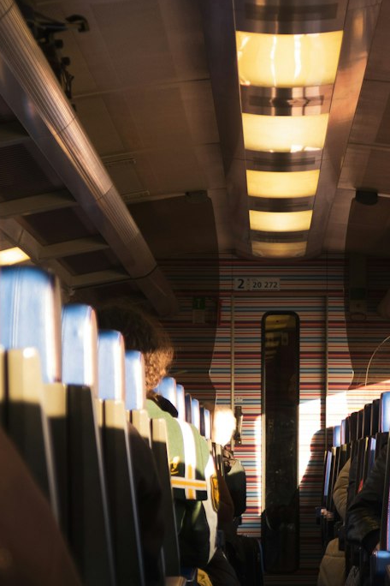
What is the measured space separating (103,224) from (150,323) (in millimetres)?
4101

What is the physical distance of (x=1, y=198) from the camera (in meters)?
7.27

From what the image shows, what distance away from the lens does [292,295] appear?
40.1 feet

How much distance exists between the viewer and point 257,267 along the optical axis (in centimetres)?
1230

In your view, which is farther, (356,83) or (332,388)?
(332,388)

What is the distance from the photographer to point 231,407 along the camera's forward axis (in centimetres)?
1196

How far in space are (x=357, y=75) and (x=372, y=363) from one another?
20.2ft

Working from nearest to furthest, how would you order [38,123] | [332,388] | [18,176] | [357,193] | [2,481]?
1. [2,481]
2. [38,123]
3. [18,176]
4. [357,193]
5. [332,388]

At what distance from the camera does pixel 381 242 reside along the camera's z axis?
38.5 feet

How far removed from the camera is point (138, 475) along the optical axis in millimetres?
2874

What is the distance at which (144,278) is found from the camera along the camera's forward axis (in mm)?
10405

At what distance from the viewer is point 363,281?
12.2m

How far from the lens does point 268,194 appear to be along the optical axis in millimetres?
9275

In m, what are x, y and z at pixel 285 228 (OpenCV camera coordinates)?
(0.87, -0.61, 10.61)

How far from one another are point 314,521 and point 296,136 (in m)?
5.49

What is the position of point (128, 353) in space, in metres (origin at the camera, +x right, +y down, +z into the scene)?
(-0.22, 0.20, 3.70)

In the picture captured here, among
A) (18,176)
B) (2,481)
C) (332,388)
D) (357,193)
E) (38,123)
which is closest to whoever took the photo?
(2,481)

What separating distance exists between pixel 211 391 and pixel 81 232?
3990mm

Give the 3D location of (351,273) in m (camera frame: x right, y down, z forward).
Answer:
(1.73, -0.21, 12.20)

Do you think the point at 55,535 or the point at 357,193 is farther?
the point at 357,193

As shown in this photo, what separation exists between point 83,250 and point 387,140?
249 centimetres

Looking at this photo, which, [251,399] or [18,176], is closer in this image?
[18,176]

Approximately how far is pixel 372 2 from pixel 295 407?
23.3ft
